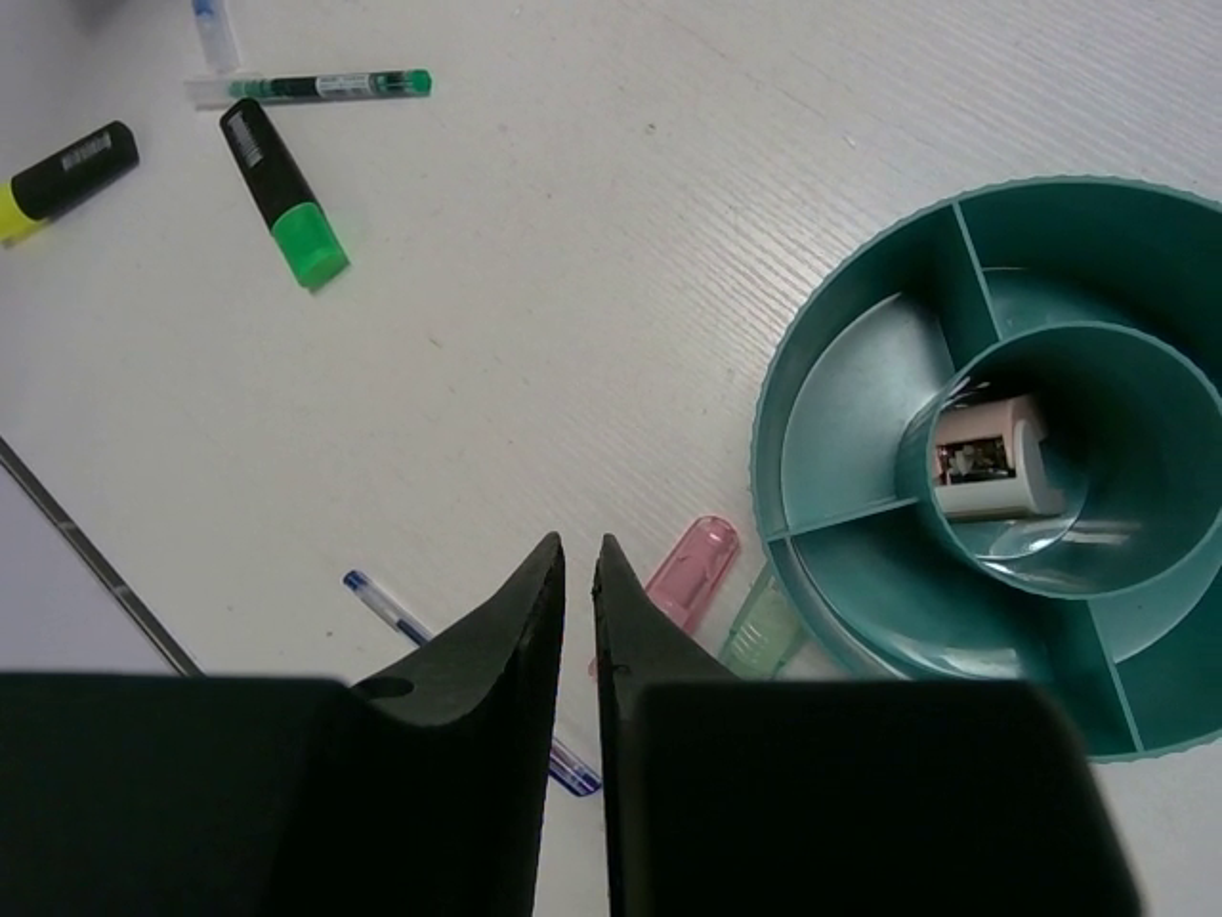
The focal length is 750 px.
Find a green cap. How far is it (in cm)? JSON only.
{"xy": [302, 234], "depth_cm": 35.2}
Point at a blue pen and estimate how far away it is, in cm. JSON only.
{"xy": [575, 774], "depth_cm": 31.6}
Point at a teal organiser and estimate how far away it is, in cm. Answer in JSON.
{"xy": [1062, 287], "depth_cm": 24.7}
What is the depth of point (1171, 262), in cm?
20.5
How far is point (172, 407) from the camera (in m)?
0.391
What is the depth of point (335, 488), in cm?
35.9
